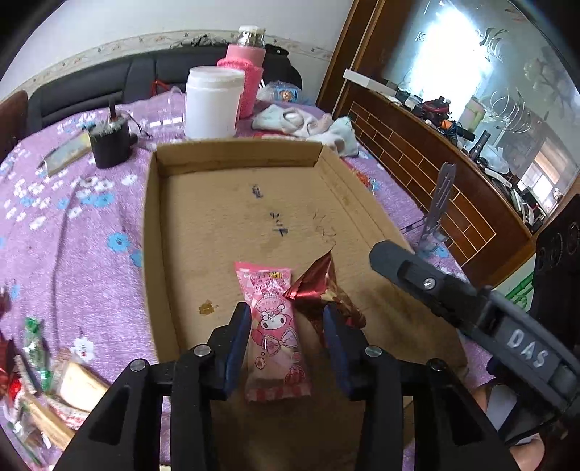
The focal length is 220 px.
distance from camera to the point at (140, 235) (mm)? 164 mm
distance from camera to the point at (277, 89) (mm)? 867 mm
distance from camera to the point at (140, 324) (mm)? 124 mm
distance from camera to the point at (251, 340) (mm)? 124 mm
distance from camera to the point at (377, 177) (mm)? 320 mm
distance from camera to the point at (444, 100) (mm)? 622 mm
